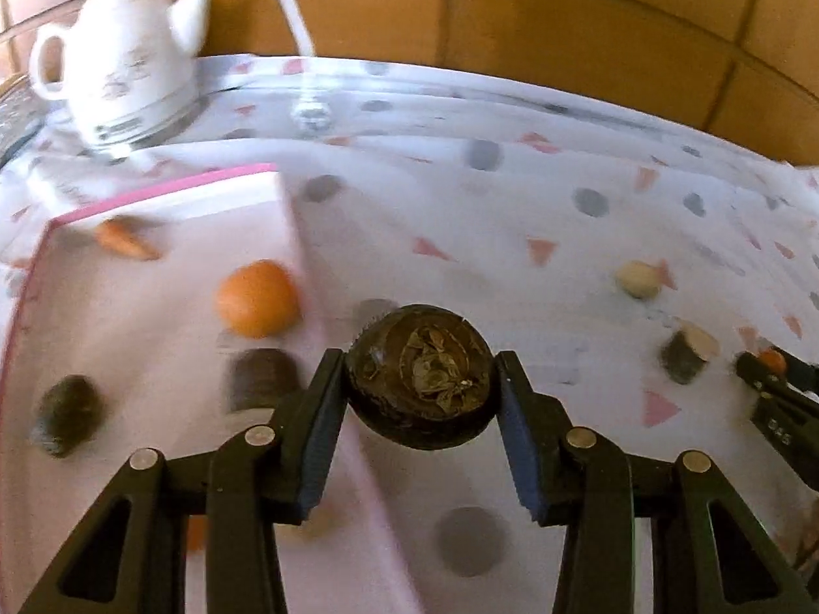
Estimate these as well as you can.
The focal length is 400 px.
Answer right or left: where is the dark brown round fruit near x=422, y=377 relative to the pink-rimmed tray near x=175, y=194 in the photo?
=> Right
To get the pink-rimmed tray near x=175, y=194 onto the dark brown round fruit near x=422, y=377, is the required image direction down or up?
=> Down
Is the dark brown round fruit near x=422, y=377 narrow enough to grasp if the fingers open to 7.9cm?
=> Yes
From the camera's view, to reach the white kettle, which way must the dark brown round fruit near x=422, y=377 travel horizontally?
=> Left
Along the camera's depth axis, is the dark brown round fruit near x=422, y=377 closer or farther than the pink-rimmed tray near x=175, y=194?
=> Closer
